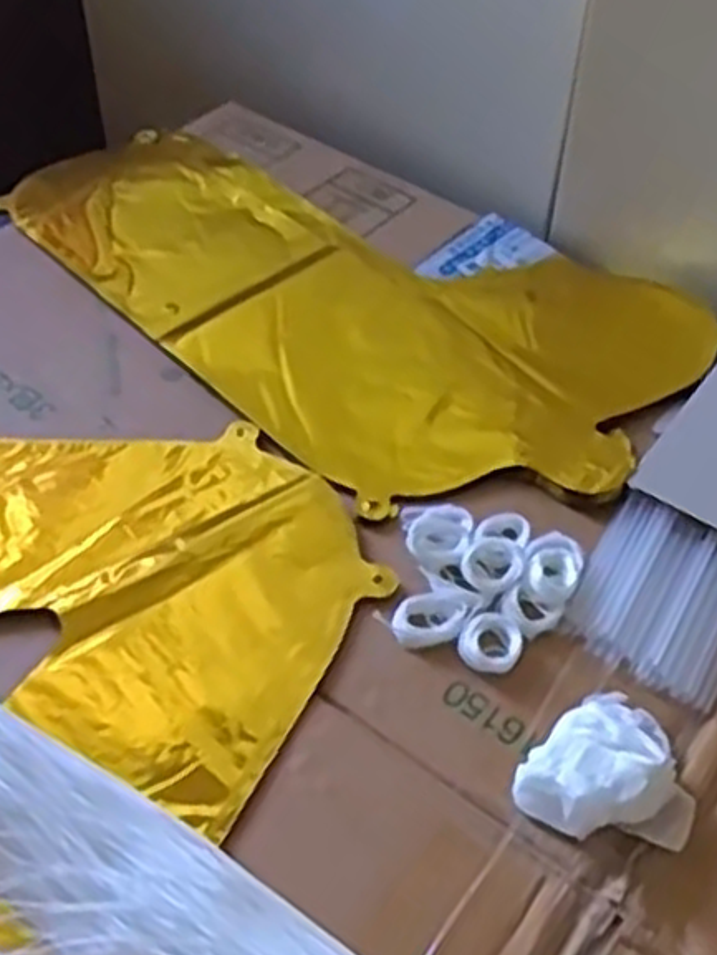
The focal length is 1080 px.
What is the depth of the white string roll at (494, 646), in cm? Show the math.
Edge pixels: (456, 643), (524, 643)
Real span: about 2.8 cm
Span in pixels = 524 - 456 = 68 px
Distance = focal length * real span / span in pixels = 1080 * 2.8 / 68 = 44.5 cm
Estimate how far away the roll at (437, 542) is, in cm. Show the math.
Edge pixels: (402, 526), (474, 526)
Real span: about 3.1 cm
Span in pixels = 474 - 402 = 72 px
Distance = focal length * real span / span in pixels = 1080 * 3.1 / 72 = 46.5 cm
